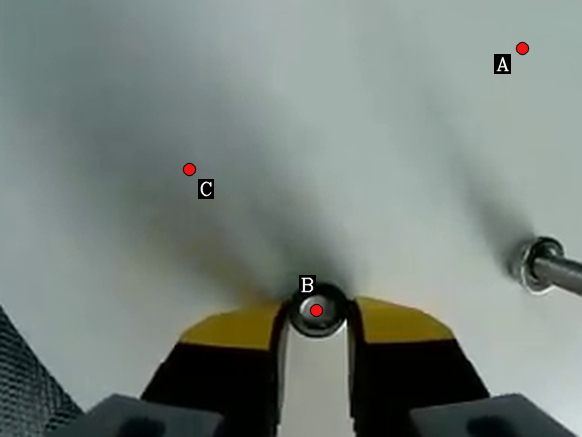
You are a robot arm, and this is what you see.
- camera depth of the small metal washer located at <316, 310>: 13.3 centimetres
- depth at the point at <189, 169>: 12.6 centimetres
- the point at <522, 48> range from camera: 12.4 centimetres
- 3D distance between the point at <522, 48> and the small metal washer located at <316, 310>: 11.7 centimetres
